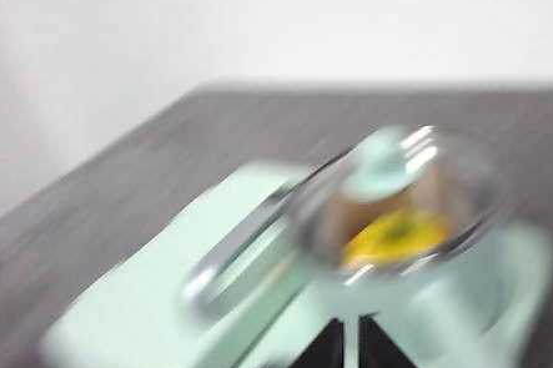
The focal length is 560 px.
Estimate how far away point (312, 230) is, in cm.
43.0
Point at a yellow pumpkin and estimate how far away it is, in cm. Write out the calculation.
Pixel: (395, 233)
Endpoints: (342, 257), (445, 218)
Size in pixels = √((445 − 342)² + (257 − 218)²) = 110 px
True size ≈ 8.5 cm
Distance from the camera = focal length × true size ÷ size in pixels = 560 × 8.5 ÷ 110 = 43.3 cm
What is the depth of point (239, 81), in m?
1.107
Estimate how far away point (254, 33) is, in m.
1.020
